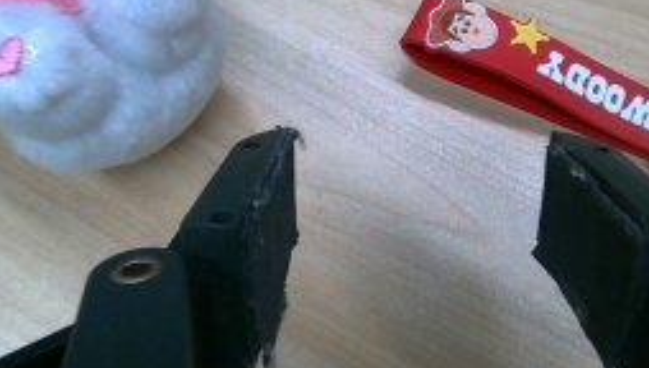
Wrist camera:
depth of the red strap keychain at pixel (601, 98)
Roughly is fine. 0.13 metres
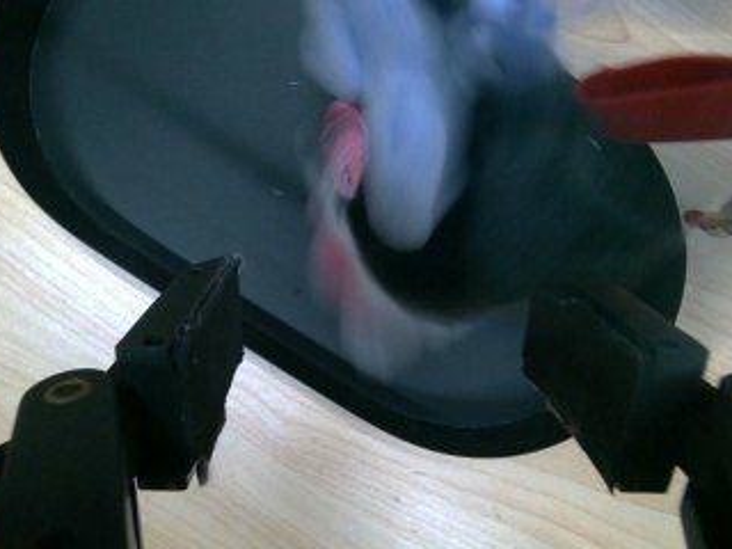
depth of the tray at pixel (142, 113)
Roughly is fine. 0.22 metres
